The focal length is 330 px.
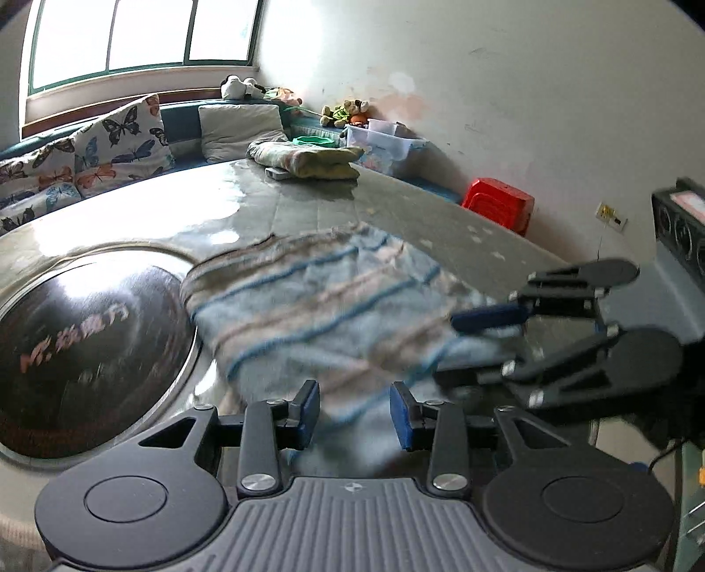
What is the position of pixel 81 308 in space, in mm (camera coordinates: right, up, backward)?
(-242, 0, -212)

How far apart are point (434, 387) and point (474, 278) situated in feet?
0.665

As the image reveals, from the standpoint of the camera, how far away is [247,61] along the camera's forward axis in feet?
7.439

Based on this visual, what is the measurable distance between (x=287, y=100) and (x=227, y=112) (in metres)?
0.595

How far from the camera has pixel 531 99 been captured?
1.270m

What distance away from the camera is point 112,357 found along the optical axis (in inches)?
7.36

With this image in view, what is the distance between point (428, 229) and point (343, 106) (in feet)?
6.215

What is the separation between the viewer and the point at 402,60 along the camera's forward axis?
5.239 ft

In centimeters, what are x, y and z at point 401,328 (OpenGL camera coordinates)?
(3.1, -1.4, -22.3)

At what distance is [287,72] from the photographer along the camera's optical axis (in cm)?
215.1

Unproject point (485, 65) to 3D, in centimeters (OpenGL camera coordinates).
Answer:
(70.8, 133.9, -132.5)

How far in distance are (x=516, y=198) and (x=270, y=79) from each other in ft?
7.721

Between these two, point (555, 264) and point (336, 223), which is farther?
point (555, 264)

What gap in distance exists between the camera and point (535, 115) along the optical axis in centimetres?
129.5

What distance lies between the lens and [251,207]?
1.341ft

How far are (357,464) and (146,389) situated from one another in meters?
0.142

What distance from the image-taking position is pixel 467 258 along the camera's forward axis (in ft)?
1.295

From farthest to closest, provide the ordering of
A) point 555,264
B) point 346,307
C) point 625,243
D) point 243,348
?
point 625,243
point 555,264
point 346,307
point 243,348

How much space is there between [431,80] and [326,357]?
78.57 inches

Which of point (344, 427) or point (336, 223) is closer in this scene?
point (344, 427)

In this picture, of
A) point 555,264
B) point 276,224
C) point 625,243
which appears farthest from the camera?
point 625,243

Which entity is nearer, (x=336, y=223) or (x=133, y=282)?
(x=133, y=282)

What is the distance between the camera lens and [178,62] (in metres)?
1.829
